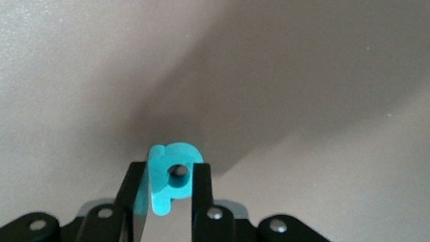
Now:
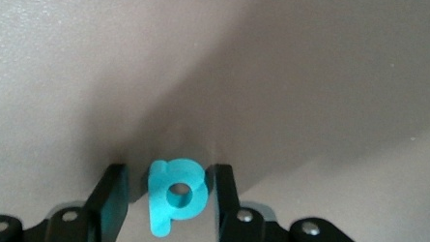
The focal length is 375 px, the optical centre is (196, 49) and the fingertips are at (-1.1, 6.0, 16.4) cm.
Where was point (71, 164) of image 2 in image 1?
[76, 152]
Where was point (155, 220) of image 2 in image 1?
[156, 200]
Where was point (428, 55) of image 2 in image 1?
[399, 37]
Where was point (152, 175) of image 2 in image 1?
[151, 159]
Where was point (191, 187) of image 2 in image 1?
[188, 168]
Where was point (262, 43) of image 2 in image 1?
[247, 32]
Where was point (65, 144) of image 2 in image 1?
[69, 134]
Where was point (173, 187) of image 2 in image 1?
[172, 168]
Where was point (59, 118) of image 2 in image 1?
[63, 110]
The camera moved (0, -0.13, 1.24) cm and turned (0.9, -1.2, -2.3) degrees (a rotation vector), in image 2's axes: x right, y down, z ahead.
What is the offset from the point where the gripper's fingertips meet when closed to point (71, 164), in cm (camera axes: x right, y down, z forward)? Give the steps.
In image 1: (76, 152)
Lens distortion: small
Without the rotation = (76, 152) rotated by (-0.9, 1.2, 2.3) degrees = (80, 153)
Parallax in y = 153 - 164 = -11 px
Pixels from centre = 153 - 49 = 104 px
Depth = (focal length * move down - pixels from centre * move ahead) / parallax = (375 * (-0.13) - 104 * 1.24) / (-11) = (-48.75 - 128.96) / (-11) = -177.71 / (-11) = 16.2 cm
Right of the camera = (x - centre x) * depth / focal length = (71 - 196) * 16.2 / 375 = -5.4 cm
Down from the camera = (y - centre y) * depth / focal length = (164 - 49) * 16.2 / 375 = 5.0 cm
From the fingertips = (right, down, depth) - fingertips = (-5.4, 5.0, 16.2) - (-1.1, 6.0, 16.4) = (-4.3, -1.0, -0.2) cm
Between the fingers? maybe
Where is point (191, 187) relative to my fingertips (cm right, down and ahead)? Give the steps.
In image 1: (188, 168)
Lens distortion: small
Without the rotation = (188, 168) rotated by (-0.9, 1.2, 2.3) degrees = (191, 174)
Parallax in y = 174 - 187 = -13 px
Pixels from centre = 174 - 49 = 125 px
Depth = (focal length * move down - pixels from centre * move ahead) / parallax = (375 * (-0.13) - 125 * 1.24) / (-13) = (-48.75 - 155) / (-13) = -203.75 / (-13) = 15.7 cm
Right of the camera = (x - centre x) * depth / focal length = (191 - 196) * 15.7 / 375 = -0.2 cm
Down from the camera = (y - centre y) * depth / focal length = (187 - 49) * 15.7 / 375 = 5.8 cm
From the fingertips = (right, down, depth) - fingertips = (-0.2, 5.8, 15.7) - (-1.1, 6.0, 16.4) = (0.9, -0.2, -0.7) cm
Between the fingers? yes
